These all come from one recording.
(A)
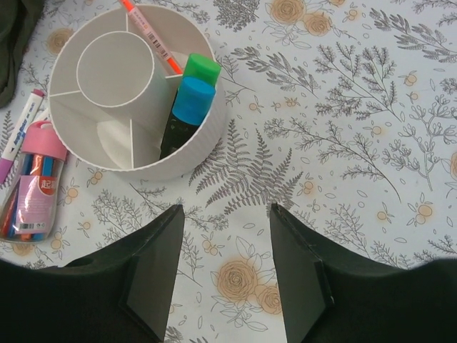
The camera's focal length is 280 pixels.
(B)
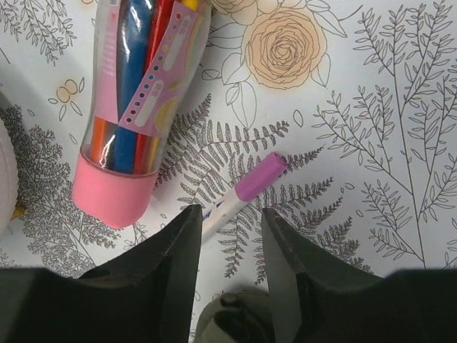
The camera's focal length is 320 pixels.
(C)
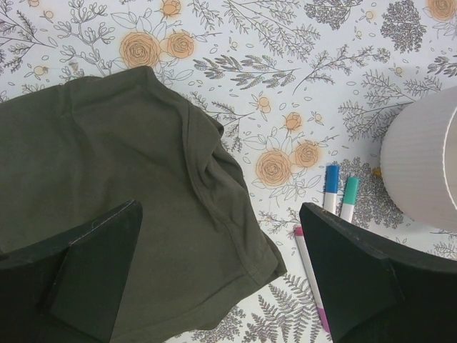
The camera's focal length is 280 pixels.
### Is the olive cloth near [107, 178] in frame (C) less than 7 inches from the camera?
no

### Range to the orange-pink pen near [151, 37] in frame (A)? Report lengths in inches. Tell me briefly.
Estimated at 9.9 inches.

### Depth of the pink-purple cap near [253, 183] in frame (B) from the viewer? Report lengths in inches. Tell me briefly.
7.0 inches, roughly.

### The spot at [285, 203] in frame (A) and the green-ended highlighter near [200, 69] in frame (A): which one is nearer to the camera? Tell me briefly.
The green-ended highlighter near [200, 69] in frame (A) is nearer.

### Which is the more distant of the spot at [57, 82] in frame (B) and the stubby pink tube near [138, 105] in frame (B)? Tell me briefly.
That would be the spot at [57, 82] in frame (B).

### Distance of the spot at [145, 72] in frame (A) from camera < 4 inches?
no

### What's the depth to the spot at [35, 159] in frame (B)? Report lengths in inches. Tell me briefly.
It's roughly 8.5 inches from the lens.

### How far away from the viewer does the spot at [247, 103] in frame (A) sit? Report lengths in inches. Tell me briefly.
The spot at [247, 103] in frame (A) sits about 12.5 inches away.

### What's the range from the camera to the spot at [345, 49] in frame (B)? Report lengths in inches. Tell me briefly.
That's 6.1 inches.

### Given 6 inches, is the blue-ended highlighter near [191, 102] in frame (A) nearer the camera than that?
no

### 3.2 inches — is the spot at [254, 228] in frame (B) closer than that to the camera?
no

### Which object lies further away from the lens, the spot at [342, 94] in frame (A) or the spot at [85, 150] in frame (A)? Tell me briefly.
The spot at [342, 94] in frame (A), by depth.

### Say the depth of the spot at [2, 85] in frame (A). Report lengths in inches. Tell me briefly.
Maybe 13.3 inches.

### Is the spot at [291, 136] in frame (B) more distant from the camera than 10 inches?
no

